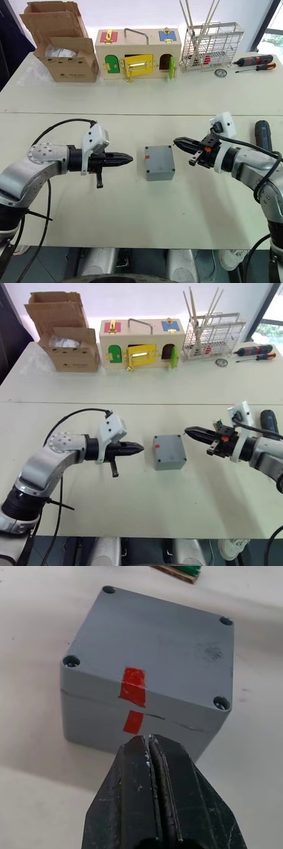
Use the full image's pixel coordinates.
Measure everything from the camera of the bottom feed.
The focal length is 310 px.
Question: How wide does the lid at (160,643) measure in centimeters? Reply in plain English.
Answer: 7.4cm

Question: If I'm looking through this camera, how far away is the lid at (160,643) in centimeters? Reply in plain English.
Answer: 14.7cm or so.

